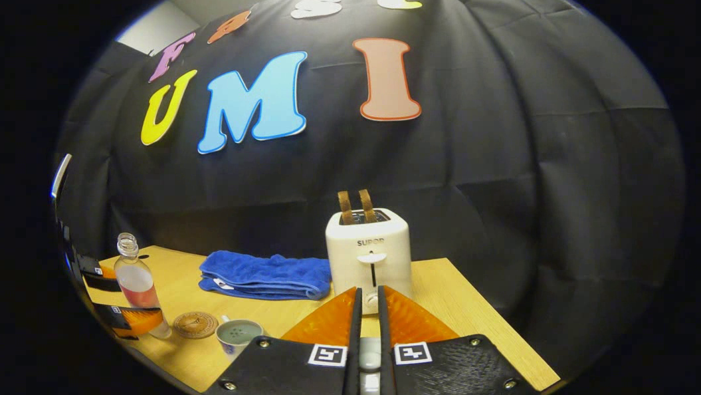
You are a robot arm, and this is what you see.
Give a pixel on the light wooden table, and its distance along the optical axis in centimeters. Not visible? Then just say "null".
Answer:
column 473, row 323, 21.0 cm
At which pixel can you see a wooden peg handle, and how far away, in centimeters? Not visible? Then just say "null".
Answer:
null
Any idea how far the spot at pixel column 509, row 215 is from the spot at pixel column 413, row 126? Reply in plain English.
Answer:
Looks like 34.5 cm.
